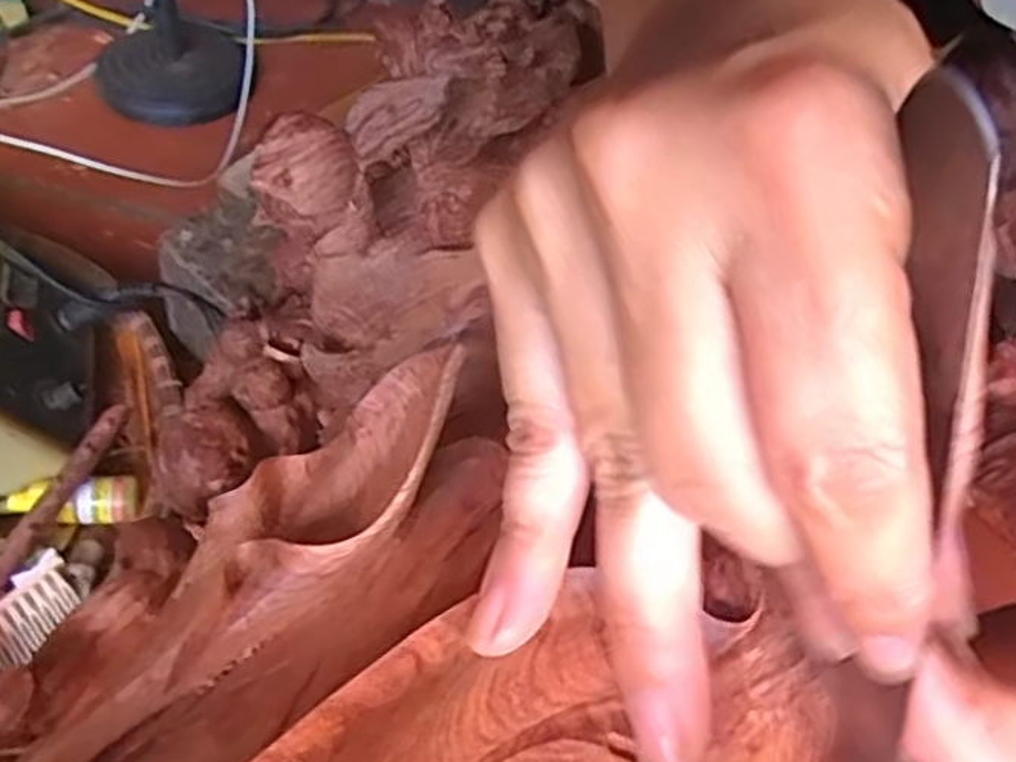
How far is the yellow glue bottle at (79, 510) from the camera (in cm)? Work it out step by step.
Endpoints: (0, 508), (139, 502)
Physical size ~ 6.4 cm
Size in pixels = sqrt((139 - 0)**2 + (508 - 502)**2) = 139 px
Focal length ~ 910 px
Depth = focal length * physical size / size in pixels = 910 * 6.4 / 139 = 41.9 cm
